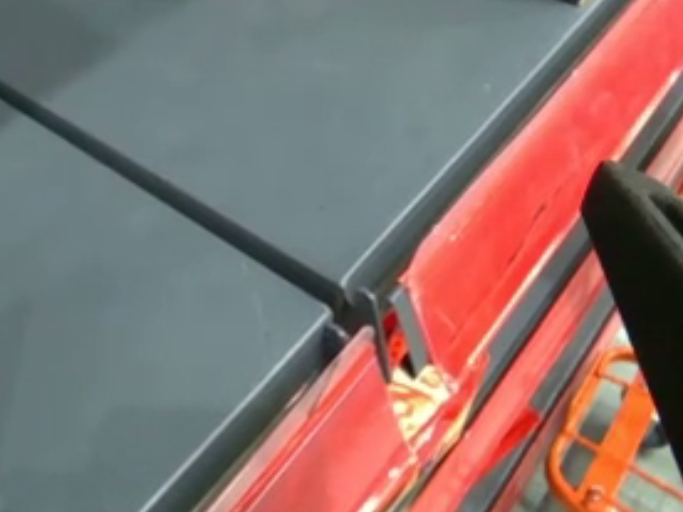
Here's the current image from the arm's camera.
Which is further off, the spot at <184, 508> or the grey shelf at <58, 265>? That's the grey shelf at <58, 265>.
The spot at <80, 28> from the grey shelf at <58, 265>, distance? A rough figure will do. Roughly 4 inches in a straight line.
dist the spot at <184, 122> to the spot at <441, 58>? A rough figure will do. Just about 3 inches.
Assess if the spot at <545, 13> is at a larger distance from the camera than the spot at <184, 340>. Yes
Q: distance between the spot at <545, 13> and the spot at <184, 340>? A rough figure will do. Roughly 7 inches in a straight line.
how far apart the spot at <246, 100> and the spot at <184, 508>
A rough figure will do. About 5 inches, straight-line.
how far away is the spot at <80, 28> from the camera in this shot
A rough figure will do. Around 10 inches.
